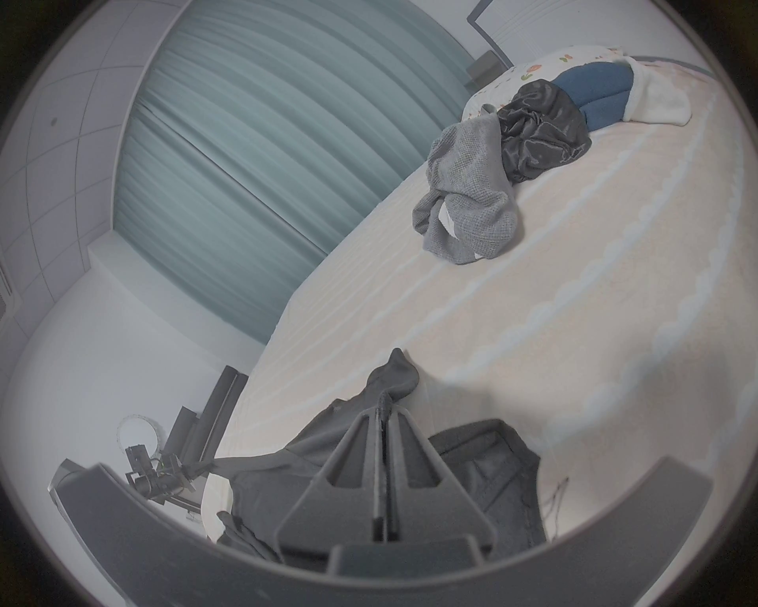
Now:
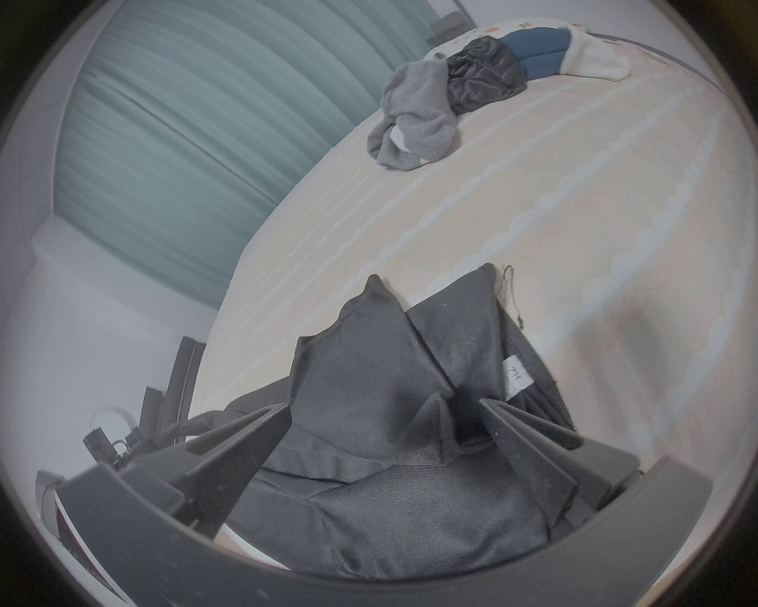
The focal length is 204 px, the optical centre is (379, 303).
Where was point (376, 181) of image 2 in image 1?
[422, 269]
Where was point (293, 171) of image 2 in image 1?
[342, 224]
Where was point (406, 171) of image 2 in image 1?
[457, 264]
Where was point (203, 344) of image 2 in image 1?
[244, 376]
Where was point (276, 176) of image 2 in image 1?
[326, 228]
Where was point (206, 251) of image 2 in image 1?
[257, 290]
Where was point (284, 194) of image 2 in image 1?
[334, 244]
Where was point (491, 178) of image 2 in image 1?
[569, 309]
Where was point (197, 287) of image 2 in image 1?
[246, 322]
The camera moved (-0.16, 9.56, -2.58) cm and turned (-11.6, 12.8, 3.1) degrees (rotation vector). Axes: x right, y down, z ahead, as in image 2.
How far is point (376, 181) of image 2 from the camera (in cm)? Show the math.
In image 1: (422, 269)
Lens distortion: too large to triangulate
Estimated depth ≈ 32.5 cm
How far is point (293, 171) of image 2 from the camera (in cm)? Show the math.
In image 1: (342, 224)
Lens distortion: too large to triangulate
Estimated depth ≈ 122.1 cm
